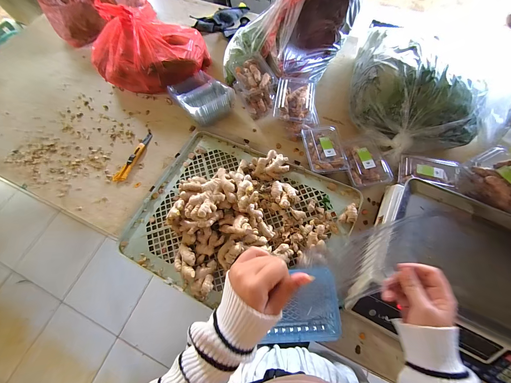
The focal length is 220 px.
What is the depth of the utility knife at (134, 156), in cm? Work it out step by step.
Opposite edges: (152, 135), (114, 182)
Actual size across the view ≈ 18.5 cm
Size in pixels = √((152 - 114)² + (182 - 135)²) = 60 px
Distance = focal length × actual size / size in pixels = 220 × 18.5 / 60 = 67.8 cm
